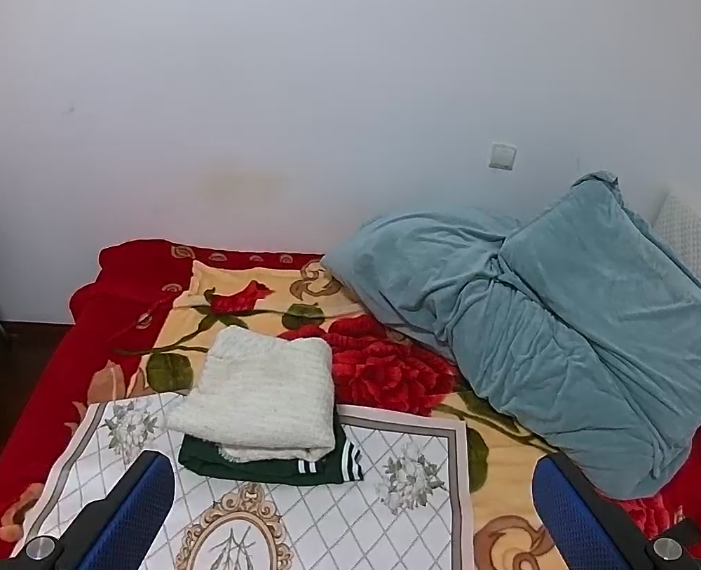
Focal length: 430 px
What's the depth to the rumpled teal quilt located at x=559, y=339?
96.5 cm.

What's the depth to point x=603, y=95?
119.3 cm.

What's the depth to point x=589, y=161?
134.1 cm.

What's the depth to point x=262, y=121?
129.7 cm.

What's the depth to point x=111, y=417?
88.5 cm.

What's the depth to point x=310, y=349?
90.7 cm.

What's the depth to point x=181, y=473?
79.4 cm.

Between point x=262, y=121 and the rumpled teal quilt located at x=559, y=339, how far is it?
107.8 cm.

